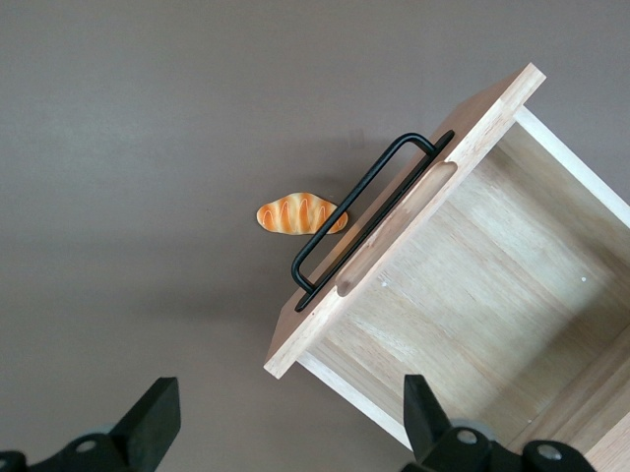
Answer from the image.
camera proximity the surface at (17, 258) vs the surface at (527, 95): surface at (527, 95)
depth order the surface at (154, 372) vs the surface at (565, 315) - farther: surface at (154, 372)
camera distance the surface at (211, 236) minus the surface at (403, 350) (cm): 19.2
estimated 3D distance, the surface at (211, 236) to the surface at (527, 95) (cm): 46.0
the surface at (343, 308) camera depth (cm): 29.3
